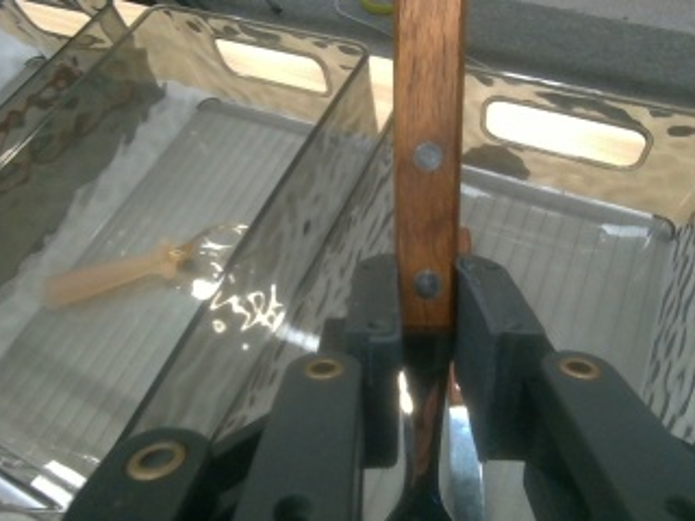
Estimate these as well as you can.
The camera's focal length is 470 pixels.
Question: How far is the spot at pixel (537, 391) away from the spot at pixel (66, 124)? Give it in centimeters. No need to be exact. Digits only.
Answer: 32

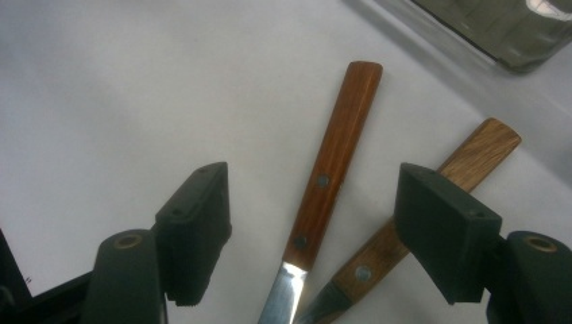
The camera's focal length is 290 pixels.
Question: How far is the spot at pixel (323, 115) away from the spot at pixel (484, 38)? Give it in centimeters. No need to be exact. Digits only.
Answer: 8

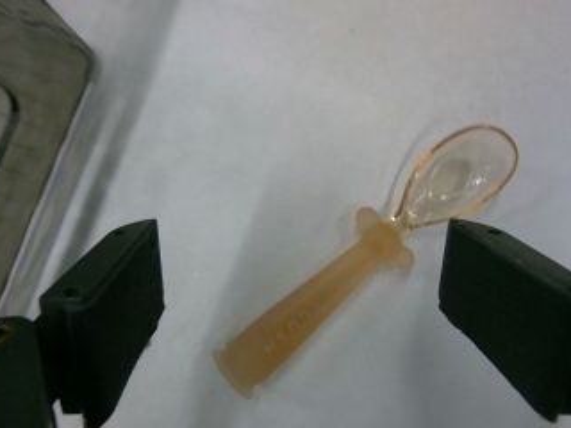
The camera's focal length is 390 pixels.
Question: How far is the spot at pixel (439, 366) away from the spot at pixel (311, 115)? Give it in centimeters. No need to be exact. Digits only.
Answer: 11

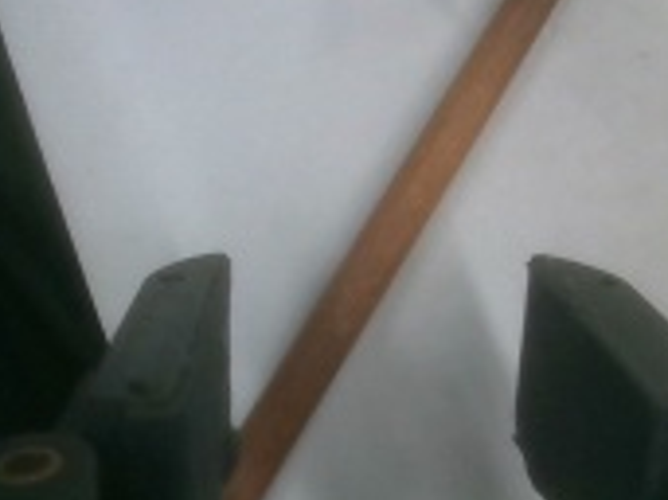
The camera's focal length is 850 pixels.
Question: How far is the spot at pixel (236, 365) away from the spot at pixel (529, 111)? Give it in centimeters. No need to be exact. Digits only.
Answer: 6

